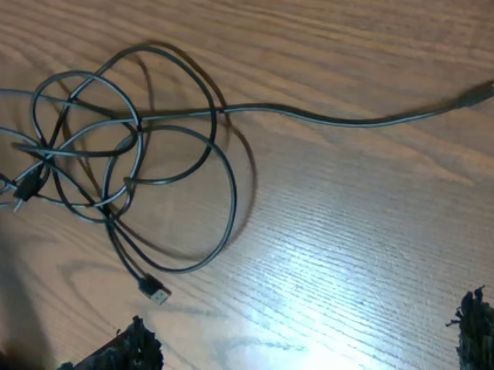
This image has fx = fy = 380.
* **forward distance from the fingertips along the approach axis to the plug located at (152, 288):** 9.8 in
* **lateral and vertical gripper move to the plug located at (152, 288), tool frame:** 5.8 in left; 6.6 in down
